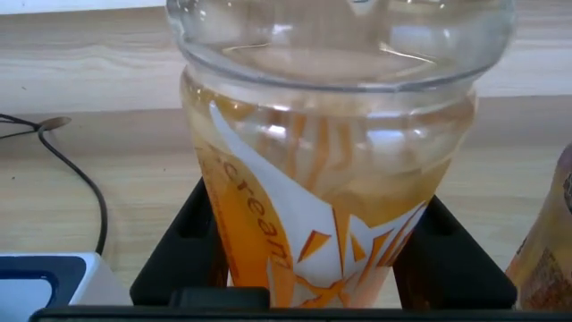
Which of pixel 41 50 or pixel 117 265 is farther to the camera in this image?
pixel 41 50

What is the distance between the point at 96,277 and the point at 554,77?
563mm

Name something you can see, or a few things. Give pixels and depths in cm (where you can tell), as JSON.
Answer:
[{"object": "clear bottle", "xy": [331, 179]}, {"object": "white scanner", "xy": [49, 277], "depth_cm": 14.5}, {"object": "wood upstand", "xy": [89, 36], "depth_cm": 40.2}, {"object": "desk", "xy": [116, 134], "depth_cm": 40.3}]

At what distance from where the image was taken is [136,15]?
1.250 feet

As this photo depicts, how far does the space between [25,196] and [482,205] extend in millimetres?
455

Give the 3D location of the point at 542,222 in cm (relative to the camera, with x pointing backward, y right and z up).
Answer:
(-11.2, 9.9, -2.3)

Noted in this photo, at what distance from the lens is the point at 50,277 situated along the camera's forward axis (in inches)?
5.71

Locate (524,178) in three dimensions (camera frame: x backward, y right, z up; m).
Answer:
(-0.291, 0.239, -0.017)

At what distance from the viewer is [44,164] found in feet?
1.172

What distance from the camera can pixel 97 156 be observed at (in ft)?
1.177

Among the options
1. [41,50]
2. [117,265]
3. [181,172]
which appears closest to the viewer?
[117,265]

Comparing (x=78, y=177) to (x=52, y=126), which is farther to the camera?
(x=52, y=126)

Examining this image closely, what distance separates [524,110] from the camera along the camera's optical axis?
0.383 m

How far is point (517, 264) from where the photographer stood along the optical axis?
129 millimetres

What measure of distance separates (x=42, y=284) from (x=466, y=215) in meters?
0.303

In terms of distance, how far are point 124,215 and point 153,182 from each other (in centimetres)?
4.6

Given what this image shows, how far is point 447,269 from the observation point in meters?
0.069

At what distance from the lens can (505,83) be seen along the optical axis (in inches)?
16.21
